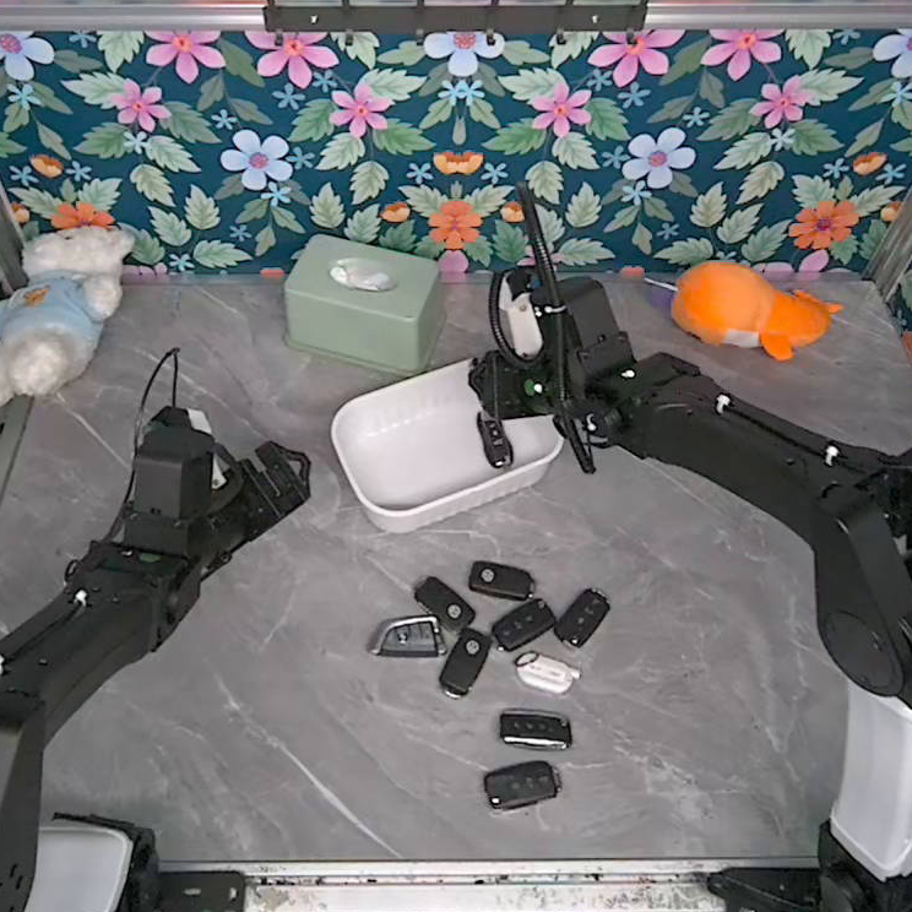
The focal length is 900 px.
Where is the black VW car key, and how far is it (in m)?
(463, 663), 0.888 m
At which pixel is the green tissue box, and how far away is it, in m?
(349, 303), 1.086 m
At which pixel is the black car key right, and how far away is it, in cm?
(581, 619), 90.9 cm
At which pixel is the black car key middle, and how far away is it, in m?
(499, 580), 0.941 m
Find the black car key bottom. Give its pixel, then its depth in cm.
(524, 782), 80.7 cm
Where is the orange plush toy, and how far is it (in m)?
(715, 300), 1.104 m
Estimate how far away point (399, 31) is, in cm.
94.4
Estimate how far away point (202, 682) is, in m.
0.895
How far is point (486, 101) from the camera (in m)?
1.055
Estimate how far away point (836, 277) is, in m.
1.266
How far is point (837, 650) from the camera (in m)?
0.566
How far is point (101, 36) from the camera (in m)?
0.987
